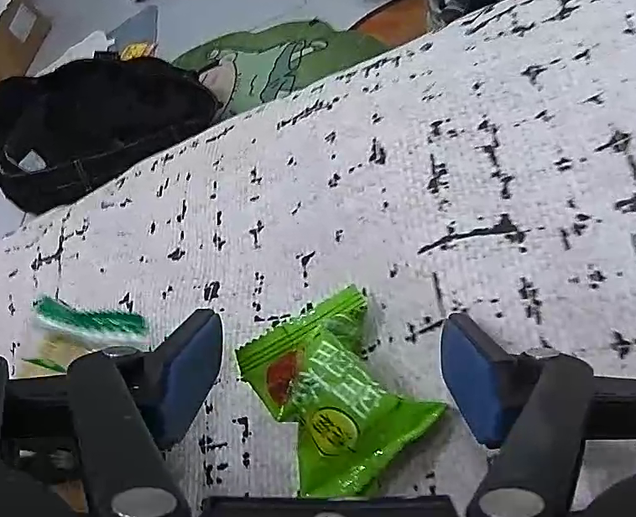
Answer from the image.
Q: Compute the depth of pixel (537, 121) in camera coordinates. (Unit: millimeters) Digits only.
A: 198
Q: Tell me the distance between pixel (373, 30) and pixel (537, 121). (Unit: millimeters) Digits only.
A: 897
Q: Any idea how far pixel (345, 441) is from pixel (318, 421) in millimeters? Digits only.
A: 9
